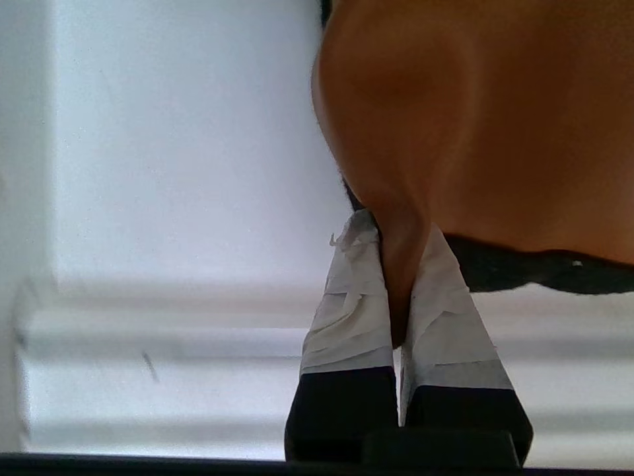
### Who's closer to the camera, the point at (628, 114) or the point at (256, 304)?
point at (628, 114)

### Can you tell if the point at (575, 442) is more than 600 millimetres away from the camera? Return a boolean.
false

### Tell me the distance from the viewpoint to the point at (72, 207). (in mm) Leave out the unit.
179

